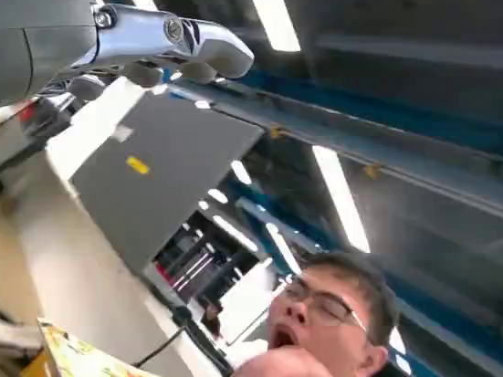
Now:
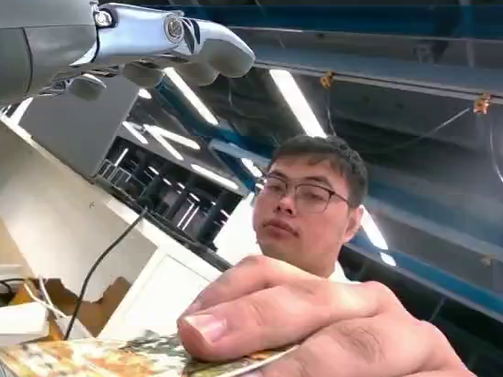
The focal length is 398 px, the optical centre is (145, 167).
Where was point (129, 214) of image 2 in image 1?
[168, 324]
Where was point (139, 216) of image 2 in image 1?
[178, 330]
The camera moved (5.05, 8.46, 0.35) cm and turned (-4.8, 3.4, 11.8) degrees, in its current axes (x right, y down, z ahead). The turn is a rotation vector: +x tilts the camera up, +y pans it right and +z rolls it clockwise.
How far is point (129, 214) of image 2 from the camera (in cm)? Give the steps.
Match in image 1: (168, 324)
Lens distortion: small
Without the rotation = (168, 324) rotated by (4.8, -3.4, -11.8) degrees = (171, 281)
Parallax in y = 281 − 214 = 67 px
Pixels from centre = 281 − 167 = 114 px
Depth = (focal length × move down − pixels from centre × move ahead) / parallax = (398 × 8.46 − 114 × 0.35) / 67 = (3367.08 − 39.9) / 67 = 3327.18 / 67 = 49.7 cm
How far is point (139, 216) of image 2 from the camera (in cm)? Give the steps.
Match in image 1: (178, 330)
Lens distortion: small
Without the rotation = (178, 330) rotated by (4.8, -3.4, -11.8) degrees = (182, 284)
Parallax in y = 284 − 216 = 68 px
Pixels from centre = 284 − 167 = 117 px
Depth = (focal length × move down − pixels from centre × move ahead) / parallax = (398 × 8.46 − 117 × 0.35) / 68 = (3367.08 − 40.95) / 68 = 3326.13 / 68 = 48.9 cm
